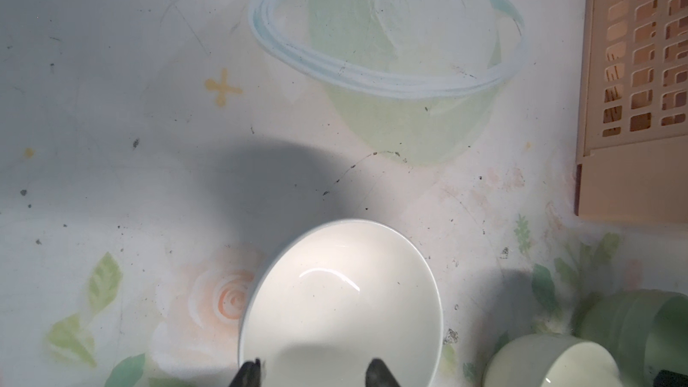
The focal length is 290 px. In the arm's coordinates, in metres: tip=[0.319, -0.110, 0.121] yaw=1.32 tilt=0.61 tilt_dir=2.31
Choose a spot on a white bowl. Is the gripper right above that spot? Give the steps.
White bowl: pixel (346, 305)
Going straight down, the gripper lands at: (255, 283)
Gap right in the image ≈ 0.064 m
Gap up in the image ≈ -0.018 m
Image right, in the arm's axes = (cos(yaw), sin(yaw)) = (cos(1.32), sin(1.32)) = (0.248, 0.969)
Image up, in the arm's axes = (-sin(yaw), cos(yaw)) = (-0.969, 0.248)
Move = gap right × image right + gap up × image up = 0.064 × (0.248, 0.969) + (-0.018) × (-0.969, 0.248) = (0.033, 0.058) m
Target = tip + move = (0.319, -0.110) + (0.033, 0.058) = (0.352, -0.052) m
Length of the move = √(0.033² + 0.058²) = 0.067 m
Lined up (within 0.02 m)? 0.067 ≥ 0.02, so no
